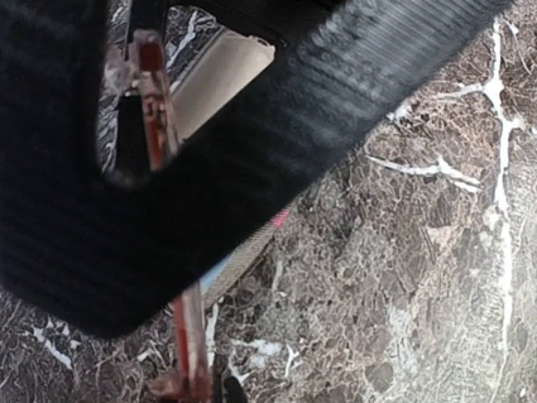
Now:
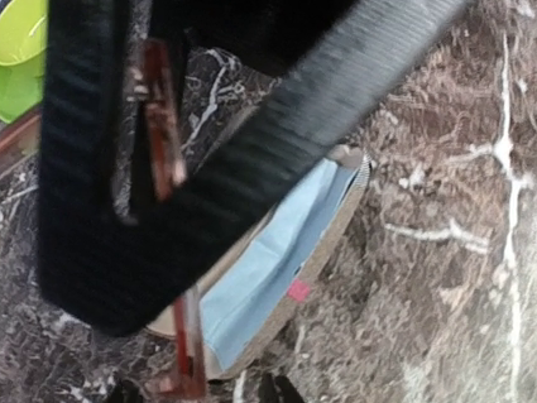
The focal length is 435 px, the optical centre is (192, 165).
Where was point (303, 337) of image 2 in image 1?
[281, 274]
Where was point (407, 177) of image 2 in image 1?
[393, 110]
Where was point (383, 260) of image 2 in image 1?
[367, 194]
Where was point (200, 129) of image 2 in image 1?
[176, 57]
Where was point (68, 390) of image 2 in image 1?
[31, 332]
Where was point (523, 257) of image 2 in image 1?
[515, 199]
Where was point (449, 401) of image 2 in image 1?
[437, 348]
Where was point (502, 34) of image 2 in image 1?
out of view
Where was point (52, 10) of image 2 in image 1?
moved
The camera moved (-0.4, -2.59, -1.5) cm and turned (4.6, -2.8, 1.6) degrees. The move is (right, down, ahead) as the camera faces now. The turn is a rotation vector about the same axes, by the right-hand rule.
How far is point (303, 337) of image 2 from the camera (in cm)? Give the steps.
Match in image 1: (281, 274)
Lens distortion: too large to triangulate
Estimated depth ≈ 24.2 cm
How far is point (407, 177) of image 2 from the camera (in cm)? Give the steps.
Match in image 1: (393, 110)
Lens distortion: too large to triangulate
Estimated depth ≈ 25.7 cm
